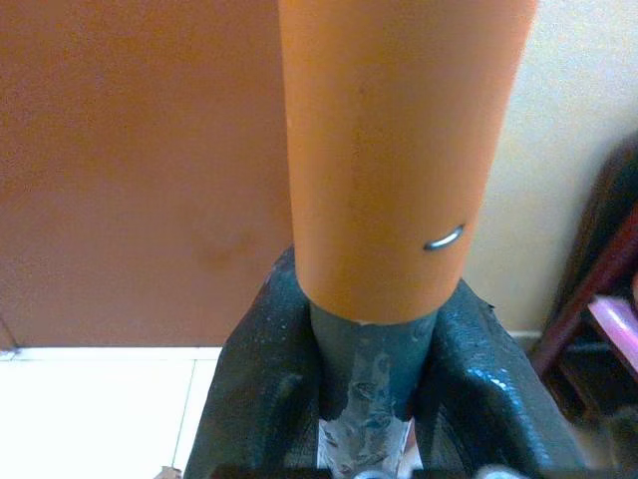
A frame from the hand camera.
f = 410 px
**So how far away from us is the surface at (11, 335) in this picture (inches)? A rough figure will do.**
It's roughly 35 in from the lens.

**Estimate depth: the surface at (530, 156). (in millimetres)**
757 mm from the camera.

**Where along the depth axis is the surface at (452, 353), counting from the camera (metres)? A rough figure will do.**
0.06 m.

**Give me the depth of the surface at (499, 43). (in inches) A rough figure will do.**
The camera is 2 in from the surface at (499, 43).

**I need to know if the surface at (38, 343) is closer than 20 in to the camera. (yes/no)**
no

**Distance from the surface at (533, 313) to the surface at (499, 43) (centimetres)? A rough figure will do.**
The distance is about 107 cm.

